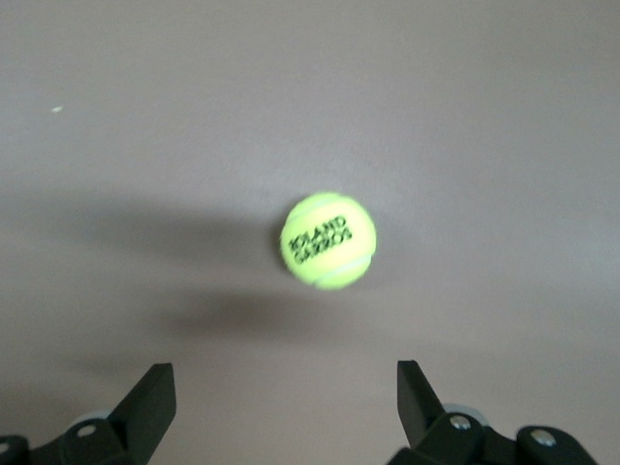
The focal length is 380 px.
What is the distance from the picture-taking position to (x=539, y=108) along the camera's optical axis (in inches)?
12.67

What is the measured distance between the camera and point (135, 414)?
0.117m

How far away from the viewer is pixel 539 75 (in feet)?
1.051

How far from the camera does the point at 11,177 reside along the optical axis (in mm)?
277

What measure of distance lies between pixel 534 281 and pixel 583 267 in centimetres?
4.9

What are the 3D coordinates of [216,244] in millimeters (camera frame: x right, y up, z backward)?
(-73, -10, -297)

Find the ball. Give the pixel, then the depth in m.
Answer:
[328, 240], 0.251 m

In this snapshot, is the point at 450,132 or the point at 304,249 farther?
the point at 450,132

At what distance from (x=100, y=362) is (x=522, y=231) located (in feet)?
1.188

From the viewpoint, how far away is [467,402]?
1.079 ft

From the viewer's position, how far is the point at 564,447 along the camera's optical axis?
9.2cm

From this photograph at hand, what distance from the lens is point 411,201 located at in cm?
31.4

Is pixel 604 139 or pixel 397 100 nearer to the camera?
pixel 397 100

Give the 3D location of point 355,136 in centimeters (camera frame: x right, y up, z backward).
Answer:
(3.7, 7.7, -30.5)

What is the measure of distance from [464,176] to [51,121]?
32.5cm

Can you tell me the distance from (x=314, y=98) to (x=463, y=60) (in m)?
0.130

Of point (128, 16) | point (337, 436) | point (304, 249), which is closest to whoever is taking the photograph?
point (304, 249)

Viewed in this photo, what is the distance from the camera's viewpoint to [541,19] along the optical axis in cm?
31.8
